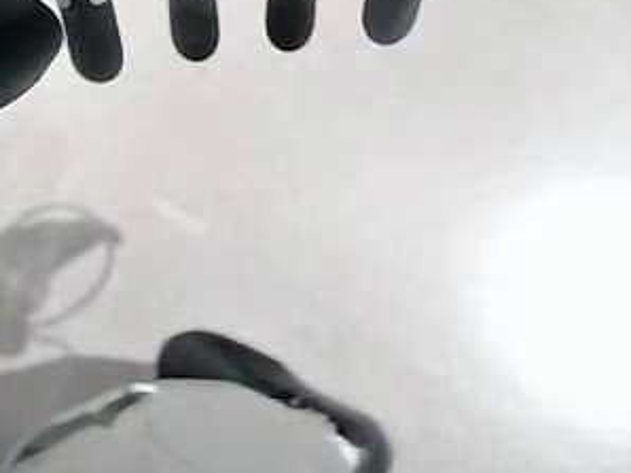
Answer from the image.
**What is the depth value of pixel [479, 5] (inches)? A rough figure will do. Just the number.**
21

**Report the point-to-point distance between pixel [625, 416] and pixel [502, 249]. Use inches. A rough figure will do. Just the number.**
6

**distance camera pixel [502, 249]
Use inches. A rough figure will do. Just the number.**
21

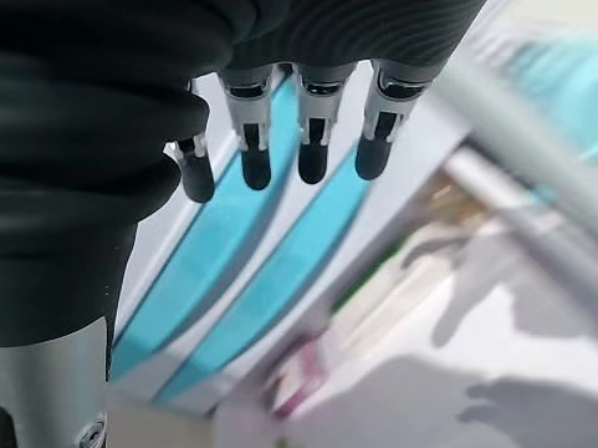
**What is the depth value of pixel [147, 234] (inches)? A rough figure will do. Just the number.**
15

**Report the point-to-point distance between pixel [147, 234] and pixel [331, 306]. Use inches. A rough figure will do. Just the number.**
10

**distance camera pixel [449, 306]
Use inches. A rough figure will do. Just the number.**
16

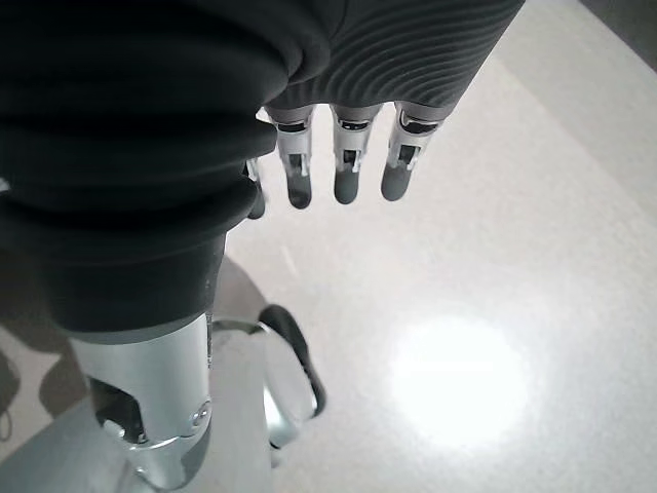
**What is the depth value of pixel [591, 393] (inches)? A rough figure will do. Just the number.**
19

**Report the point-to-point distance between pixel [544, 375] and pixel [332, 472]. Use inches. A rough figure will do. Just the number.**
15

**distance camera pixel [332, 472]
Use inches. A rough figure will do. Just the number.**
21

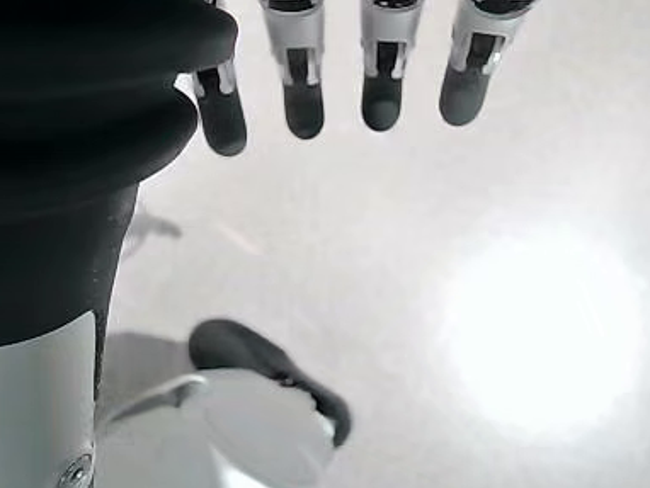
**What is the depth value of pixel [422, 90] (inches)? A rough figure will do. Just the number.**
22

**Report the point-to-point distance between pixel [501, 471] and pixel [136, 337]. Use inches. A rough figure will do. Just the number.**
16

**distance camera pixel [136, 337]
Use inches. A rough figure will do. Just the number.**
23

